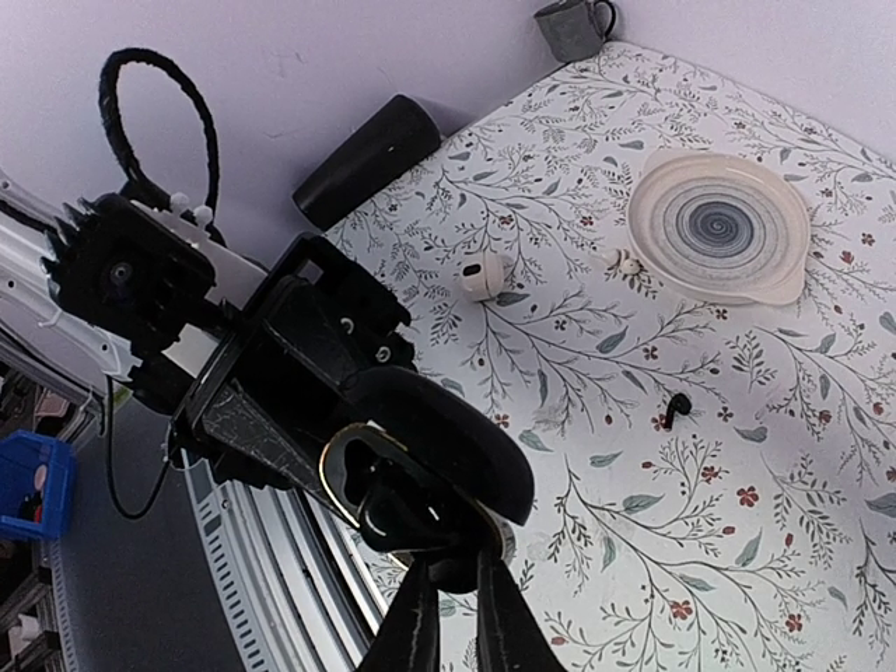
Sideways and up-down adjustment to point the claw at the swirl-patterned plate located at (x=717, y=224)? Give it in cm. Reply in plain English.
I'd say 25.9 cm to the right and 1.0 cm up.
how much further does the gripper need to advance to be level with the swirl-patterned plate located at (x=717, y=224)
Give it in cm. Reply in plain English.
I'd say 34.7 cm.
